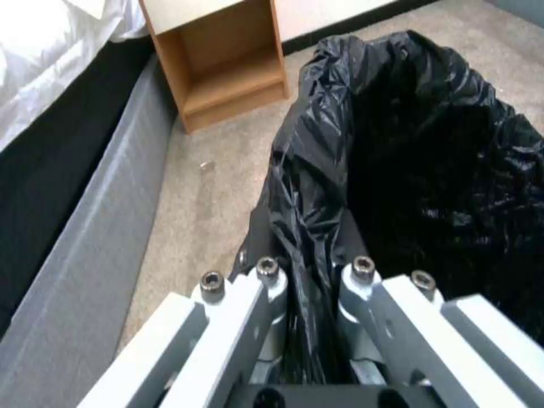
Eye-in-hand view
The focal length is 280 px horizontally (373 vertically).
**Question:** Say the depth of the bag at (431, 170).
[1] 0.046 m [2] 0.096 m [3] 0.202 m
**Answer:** [3] 0.202 m

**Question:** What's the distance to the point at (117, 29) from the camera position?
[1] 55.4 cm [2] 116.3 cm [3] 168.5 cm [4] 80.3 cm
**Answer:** [4] 80.3 cm

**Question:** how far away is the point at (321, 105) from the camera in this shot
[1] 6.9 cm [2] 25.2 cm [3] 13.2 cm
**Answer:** [3] 13.2 cm

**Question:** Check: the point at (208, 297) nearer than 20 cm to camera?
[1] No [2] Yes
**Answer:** [2] Yes

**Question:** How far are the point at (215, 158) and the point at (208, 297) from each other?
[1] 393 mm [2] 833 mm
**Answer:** [2] 833 mm

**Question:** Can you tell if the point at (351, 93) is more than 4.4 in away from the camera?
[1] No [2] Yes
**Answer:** [2] Yes

